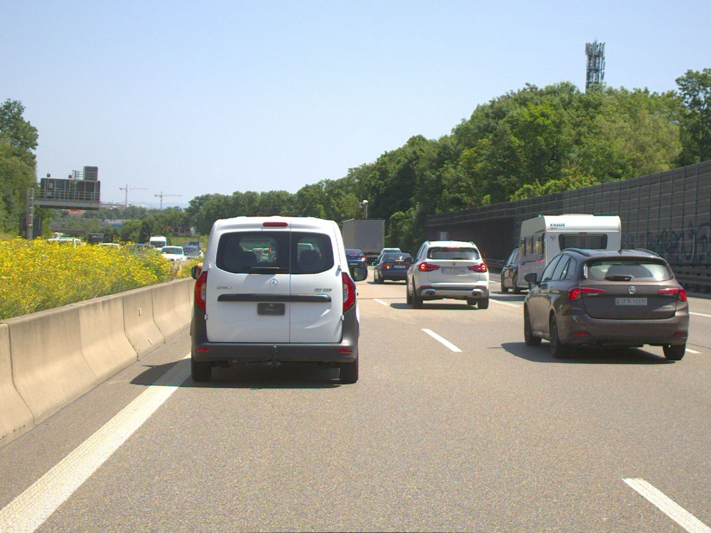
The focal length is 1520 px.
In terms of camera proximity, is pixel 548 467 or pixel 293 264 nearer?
pixel 548 467

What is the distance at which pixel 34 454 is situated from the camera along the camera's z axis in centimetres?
1076

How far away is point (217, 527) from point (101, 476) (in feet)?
6.63

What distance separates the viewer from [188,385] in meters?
16.2

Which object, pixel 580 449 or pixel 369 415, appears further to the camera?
pixel 369 415

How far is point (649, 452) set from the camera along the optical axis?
11345 mm

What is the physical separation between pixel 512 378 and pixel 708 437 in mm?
5221

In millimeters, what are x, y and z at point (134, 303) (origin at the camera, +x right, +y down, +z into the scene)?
(-2772, 464, 19072)

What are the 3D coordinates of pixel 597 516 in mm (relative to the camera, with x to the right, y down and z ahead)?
(1379, 1415, 8681)

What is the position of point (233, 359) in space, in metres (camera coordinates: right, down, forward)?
(-1.21, 0.92, 15.03)

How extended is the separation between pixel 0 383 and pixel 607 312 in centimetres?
971

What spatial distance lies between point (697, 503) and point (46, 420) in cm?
549

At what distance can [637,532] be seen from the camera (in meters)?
8.19

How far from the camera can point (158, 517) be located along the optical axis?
8.50 metres

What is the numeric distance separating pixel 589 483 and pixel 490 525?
1670mm

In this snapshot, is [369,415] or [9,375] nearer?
[9,375]

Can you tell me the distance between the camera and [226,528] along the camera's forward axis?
812cm

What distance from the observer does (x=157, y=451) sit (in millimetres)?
11103

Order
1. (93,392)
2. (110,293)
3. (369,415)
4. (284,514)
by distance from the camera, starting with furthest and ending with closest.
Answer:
(110,293), (93,392), (369,415), (284,514)

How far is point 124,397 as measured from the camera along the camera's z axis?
14878mm

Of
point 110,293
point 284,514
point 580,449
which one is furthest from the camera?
point 110,293

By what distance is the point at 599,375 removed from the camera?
18164mm

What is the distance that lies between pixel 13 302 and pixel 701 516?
6.37 metres
